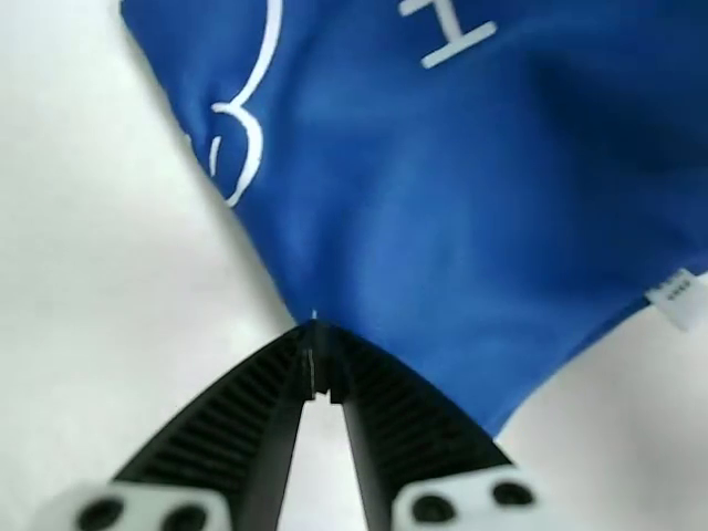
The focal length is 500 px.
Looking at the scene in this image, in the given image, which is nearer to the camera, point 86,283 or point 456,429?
point 456,429

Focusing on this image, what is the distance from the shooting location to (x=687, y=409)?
6.33 inches

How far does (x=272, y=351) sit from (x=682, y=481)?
154 millimetres

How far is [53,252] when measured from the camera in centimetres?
15.3

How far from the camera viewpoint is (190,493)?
2.93 inches

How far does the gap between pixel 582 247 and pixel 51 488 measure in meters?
0.196

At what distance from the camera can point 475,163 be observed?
13.5 centimetres

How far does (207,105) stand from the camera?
13.1cm

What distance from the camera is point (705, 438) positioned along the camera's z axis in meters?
0.165

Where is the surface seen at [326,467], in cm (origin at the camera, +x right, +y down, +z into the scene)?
(-0.6, 7.3, 17.6)

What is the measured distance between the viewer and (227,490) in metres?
0.079

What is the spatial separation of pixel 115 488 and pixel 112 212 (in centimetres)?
9.2

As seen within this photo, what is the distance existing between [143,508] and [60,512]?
11mm

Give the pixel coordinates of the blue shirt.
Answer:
(443, 199)

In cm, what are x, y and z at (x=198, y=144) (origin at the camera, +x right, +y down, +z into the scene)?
(-3.9, -3.0, 13.4)

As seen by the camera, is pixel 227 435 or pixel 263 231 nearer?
pixel 227 435

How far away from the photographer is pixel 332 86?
128mm

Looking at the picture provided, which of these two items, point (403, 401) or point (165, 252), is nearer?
point (403, 401)
